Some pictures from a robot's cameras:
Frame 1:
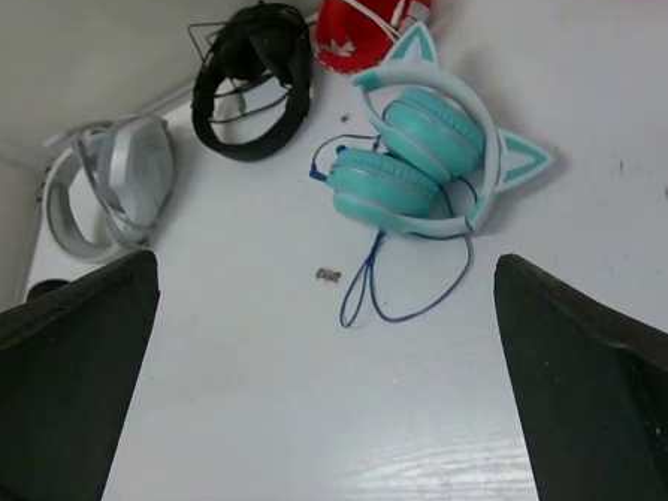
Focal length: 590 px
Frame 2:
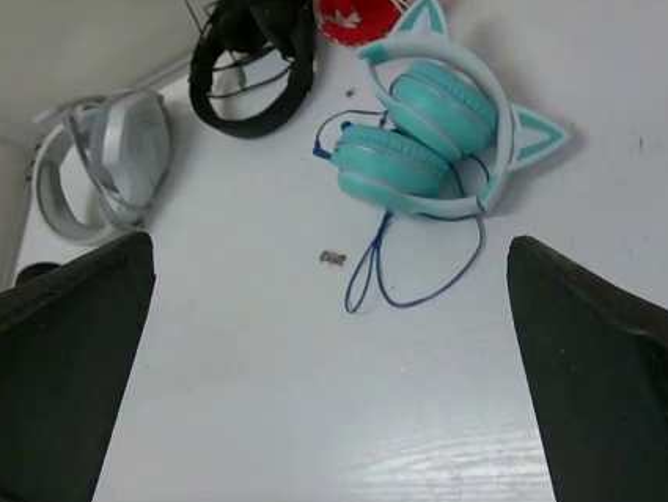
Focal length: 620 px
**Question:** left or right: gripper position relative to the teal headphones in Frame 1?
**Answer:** Left

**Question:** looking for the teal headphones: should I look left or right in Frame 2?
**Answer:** Right

